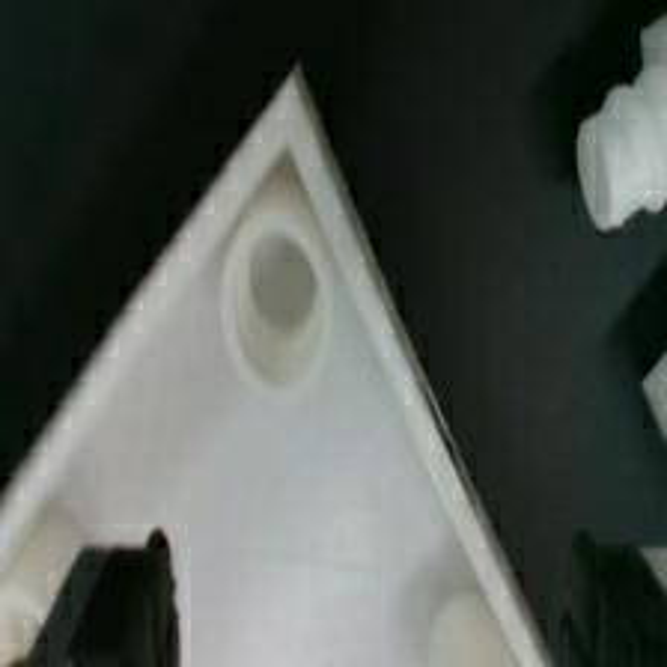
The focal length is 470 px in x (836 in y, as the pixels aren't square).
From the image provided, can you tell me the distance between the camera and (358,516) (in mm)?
184

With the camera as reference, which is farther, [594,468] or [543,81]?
[594,468]

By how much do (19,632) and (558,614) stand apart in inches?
8.15

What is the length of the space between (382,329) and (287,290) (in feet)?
0.14

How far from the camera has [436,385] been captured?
0.17 meters

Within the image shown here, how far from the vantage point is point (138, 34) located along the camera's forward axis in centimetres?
14.7

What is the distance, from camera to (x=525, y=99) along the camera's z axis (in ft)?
0.50

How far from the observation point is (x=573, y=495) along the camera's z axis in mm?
184

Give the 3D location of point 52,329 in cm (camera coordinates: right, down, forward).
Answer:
(-10.1, 0.0, 16.6)

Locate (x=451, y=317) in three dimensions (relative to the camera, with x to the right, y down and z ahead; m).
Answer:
(0.040, -0.002, 0.168)

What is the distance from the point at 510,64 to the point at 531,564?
11.1 centimetres

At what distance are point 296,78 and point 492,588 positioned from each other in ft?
0.37

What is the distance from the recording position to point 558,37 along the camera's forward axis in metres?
0.15

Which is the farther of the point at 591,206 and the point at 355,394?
the point at 355,394

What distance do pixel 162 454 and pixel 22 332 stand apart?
0.175 feet

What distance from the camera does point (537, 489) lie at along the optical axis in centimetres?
18.3

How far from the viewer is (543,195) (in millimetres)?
160

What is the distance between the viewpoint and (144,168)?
0.16m

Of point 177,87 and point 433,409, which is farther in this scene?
point 433,409

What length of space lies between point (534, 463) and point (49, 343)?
0.18 metres

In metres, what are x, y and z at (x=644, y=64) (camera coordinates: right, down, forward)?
(0.097, -0.047, 0.149)
